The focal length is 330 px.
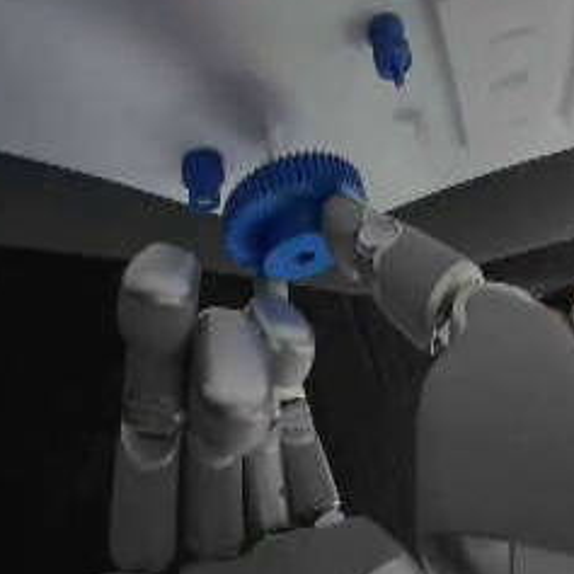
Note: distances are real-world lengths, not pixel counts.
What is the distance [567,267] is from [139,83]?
1.43m

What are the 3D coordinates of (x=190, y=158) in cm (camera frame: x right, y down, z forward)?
(-4.9, -5.1, 15.8)

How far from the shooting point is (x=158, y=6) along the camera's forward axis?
86mm

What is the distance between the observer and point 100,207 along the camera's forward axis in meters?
0.20

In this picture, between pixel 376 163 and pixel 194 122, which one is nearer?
pixel 194 122

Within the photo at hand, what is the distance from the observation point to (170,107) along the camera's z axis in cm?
12.9

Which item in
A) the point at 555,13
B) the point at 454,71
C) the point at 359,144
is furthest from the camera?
the point at 359,144

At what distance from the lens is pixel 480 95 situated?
0.420 feet

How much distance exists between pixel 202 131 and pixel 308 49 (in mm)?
59

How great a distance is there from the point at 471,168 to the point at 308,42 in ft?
0.52

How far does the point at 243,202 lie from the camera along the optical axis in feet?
0.40

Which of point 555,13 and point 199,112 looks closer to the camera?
point 555,13

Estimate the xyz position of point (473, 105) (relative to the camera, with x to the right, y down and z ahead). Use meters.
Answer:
(0.088, -0.075, 0.135)

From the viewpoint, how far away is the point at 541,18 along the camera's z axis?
0.271ft

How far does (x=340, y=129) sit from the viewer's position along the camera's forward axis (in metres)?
0.16

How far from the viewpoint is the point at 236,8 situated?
93 mm

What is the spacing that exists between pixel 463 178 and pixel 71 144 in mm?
248

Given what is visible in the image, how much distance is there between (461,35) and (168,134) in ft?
0.41

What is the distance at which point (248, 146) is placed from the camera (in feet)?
0.54

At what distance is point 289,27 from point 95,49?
6.6 centimetres

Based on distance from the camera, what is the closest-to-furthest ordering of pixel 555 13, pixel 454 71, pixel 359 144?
1. pixel 555 13
2. pixel 454 71
3. pixel 359 144

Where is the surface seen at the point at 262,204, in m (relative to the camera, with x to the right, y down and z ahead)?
(-0.009, -0.025, 0.122)
